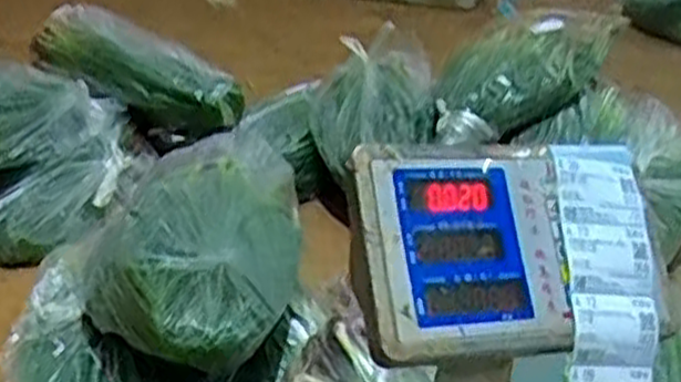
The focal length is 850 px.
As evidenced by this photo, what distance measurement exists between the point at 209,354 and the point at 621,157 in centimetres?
47.1

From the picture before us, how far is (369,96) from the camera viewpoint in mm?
1764

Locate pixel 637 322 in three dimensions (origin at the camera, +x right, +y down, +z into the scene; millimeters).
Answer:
(215, 95, 621)

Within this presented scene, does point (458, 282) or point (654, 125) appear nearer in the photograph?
point (458, 282)

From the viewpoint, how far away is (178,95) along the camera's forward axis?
5.409 ft

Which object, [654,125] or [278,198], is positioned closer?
[278,198]

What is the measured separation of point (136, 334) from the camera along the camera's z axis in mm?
898

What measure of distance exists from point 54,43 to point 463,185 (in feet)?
4.27

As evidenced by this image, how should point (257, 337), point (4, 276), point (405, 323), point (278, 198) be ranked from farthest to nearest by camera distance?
point (4, 276), point (278, 198), point (257, 337), point (405, 323)

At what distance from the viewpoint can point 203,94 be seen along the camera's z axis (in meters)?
1.65

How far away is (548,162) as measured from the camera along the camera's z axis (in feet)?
2.08

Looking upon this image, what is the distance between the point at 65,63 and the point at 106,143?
210 mm

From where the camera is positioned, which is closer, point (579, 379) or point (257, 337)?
point (579, 379)

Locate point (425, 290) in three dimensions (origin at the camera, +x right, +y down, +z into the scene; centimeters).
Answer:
(5.7, 6.6, 56.9)

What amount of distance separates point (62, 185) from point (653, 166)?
3.652ft

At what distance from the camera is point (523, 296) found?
59.4 centimetres

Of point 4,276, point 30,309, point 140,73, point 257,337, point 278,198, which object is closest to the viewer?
point 257,337

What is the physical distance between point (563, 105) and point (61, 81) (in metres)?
0.95

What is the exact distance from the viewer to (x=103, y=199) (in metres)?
1.54

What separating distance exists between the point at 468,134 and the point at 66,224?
766 millimetres

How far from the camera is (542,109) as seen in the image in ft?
5.44

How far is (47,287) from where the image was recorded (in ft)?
3.43

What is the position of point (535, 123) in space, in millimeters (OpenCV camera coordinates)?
(380, -132, 1670)
